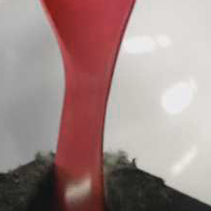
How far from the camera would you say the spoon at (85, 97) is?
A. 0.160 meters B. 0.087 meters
A
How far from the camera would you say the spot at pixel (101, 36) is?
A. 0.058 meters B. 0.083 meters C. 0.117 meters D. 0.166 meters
D
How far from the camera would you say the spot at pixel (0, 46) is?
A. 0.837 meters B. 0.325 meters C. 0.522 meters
B
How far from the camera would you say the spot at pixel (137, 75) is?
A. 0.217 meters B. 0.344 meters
B
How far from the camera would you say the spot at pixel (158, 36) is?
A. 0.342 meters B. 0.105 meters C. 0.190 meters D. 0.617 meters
A
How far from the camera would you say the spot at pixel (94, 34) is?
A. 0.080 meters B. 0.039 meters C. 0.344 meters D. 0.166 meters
D
